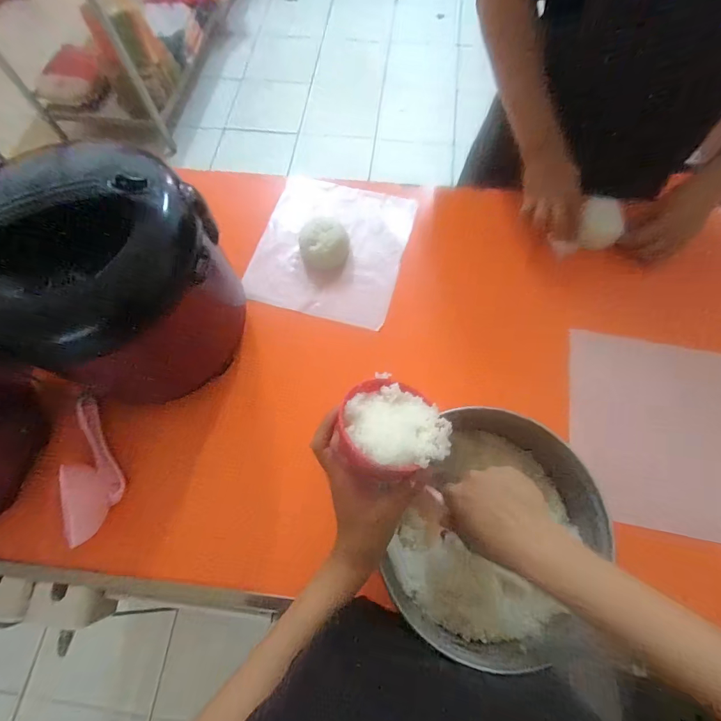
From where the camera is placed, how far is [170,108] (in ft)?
5.798

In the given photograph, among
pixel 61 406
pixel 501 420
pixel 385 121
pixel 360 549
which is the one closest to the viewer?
pixel 360 549

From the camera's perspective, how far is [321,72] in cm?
204.8

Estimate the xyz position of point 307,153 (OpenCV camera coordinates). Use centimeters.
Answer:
(-25.2, -98.8, 180.8)

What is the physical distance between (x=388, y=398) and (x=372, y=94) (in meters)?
2.163

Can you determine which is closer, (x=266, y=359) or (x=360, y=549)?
(x=360, y=549)

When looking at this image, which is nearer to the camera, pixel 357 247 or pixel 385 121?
pixel 357 247

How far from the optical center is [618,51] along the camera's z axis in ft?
1.804

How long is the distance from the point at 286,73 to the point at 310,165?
26.82 inches

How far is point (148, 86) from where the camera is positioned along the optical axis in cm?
159.5

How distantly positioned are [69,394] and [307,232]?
41.3cm

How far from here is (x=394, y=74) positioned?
199.5cm

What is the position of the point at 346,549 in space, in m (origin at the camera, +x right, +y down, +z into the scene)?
(-0.013, 0.169, 0.339)

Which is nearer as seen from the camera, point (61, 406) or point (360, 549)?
point (360, 549)

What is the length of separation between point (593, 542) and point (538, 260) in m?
0.418

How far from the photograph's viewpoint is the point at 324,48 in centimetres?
212.3

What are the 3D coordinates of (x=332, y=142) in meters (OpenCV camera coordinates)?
(-0.130, -1.020, 1.768)

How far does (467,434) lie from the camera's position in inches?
18.71

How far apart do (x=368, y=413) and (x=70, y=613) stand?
19.40 inches

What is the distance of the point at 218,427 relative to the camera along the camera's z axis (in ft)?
1.815

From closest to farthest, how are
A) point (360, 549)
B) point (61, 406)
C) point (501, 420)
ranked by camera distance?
1. point (360, 549)
2. point (501, 420)
3. point (61, 406)

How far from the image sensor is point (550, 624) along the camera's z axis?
14.59 inches

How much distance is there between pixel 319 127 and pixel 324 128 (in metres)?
0.026
